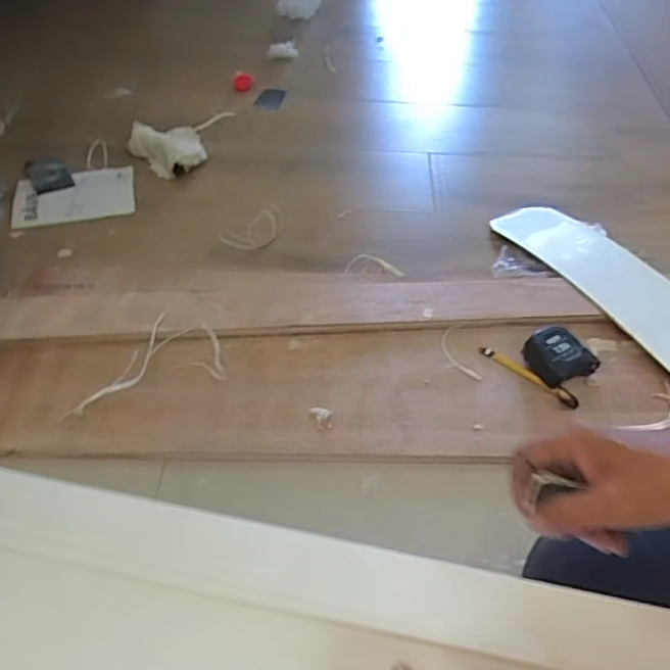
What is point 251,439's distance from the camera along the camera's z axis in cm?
74.5

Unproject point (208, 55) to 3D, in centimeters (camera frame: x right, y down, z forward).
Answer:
(-31.2, -69.1, 145.1)

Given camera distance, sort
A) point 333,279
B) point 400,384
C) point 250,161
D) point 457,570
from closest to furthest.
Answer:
1. point 457,570
2. point 400,384
3. point 333,279
4. point 250,161

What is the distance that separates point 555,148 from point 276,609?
1.192 meters

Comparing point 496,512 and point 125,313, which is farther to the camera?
point 125,313

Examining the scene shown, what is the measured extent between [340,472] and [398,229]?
19.85 inches

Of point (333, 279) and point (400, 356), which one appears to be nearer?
point (400, 356)

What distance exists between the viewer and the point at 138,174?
1145mm

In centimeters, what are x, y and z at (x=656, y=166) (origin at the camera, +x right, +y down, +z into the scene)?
(68.8, -36.0, 125.5)

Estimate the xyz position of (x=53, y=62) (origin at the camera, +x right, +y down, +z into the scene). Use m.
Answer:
(-0.640, -0.619, 1.334)

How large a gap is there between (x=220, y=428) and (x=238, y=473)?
0.202ft

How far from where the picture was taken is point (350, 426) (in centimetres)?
75.9

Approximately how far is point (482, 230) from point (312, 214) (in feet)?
1.031

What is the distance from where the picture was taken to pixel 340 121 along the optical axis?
1.302 m

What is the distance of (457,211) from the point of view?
110.6cm

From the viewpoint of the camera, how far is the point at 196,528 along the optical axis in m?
0.394

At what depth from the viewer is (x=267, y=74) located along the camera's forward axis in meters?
1.502

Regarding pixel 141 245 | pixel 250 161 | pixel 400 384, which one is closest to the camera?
pixel 400 384

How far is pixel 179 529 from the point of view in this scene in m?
0.393

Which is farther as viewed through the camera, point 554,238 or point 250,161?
point 250,161

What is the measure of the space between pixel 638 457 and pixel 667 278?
718 millimetres

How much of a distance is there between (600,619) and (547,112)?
1.271 metres

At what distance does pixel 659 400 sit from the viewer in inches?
31.47
